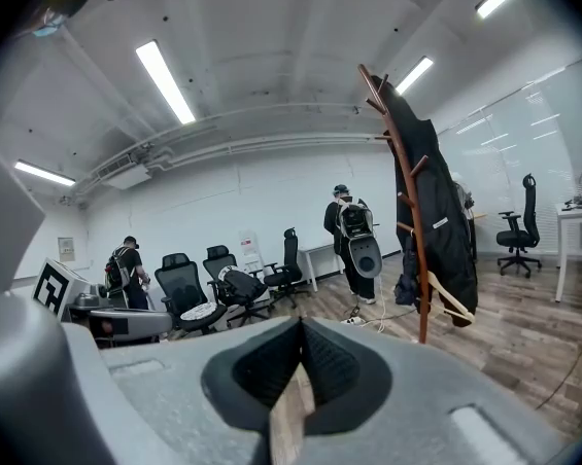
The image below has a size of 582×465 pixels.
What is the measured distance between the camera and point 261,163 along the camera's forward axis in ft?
10.345

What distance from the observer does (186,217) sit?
9.361 feet

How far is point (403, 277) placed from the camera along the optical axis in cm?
54.4

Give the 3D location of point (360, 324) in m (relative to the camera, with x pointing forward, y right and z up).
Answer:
(1.360, 0.711, -0.947)

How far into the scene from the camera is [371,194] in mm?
3421

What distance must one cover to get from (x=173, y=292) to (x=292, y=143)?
3175 mm

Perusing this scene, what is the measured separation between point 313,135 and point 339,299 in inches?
119.38

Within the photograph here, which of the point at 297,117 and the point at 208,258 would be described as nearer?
the point at 208,258

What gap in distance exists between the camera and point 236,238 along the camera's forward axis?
2923mm

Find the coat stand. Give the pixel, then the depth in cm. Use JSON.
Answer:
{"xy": [414, 208], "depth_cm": 50.0}

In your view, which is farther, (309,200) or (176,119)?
(309,200)

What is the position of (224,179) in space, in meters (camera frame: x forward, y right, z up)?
(3.026, -1.379, 1.104)

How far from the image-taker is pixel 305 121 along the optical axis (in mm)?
2985

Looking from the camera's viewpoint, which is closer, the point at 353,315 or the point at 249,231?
the point at 353,315

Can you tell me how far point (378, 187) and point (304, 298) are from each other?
3.121 meters

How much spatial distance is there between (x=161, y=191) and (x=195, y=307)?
2.736 meters

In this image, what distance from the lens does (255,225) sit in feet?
9.852

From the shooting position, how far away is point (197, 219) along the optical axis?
2.876m

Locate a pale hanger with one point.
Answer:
[452,298]
